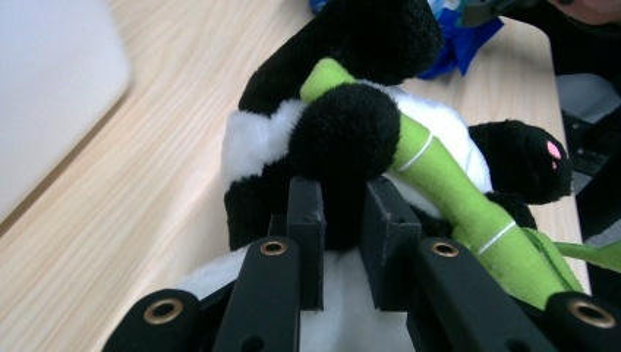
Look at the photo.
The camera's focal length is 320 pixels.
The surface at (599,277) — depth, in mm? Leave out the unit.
324
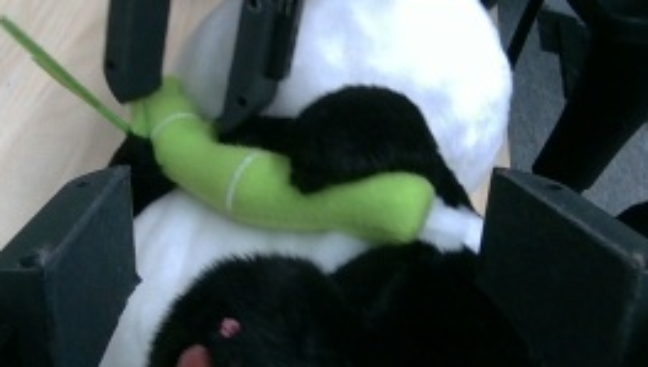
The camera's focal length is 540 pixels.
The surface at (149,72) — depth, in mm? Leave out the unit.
166
